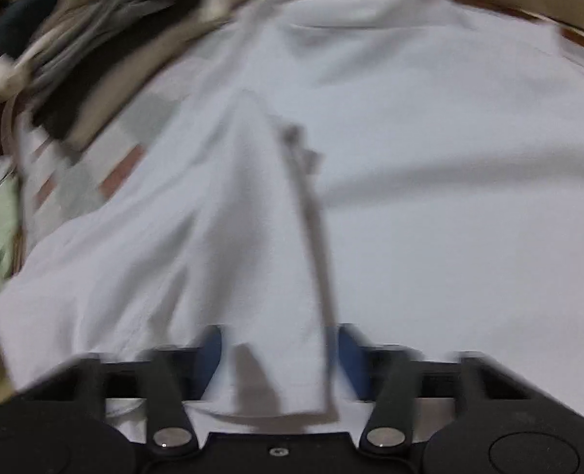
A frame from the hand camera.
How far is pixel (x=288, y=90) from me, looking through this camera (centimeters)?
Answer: 26.7 cm.
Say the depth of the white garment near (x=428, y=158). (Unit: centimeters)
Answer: 18.6 cm.
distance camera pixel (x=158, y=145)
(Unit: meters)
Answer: 0.330 m.
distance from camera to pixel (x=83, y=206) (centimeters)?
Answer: 36.4 cm.
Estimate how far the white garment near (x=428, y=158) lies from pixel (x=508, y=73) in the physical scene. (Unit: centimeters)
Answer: 8.8 cm.
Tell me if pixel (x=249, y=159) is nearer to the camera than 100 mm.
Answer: No.
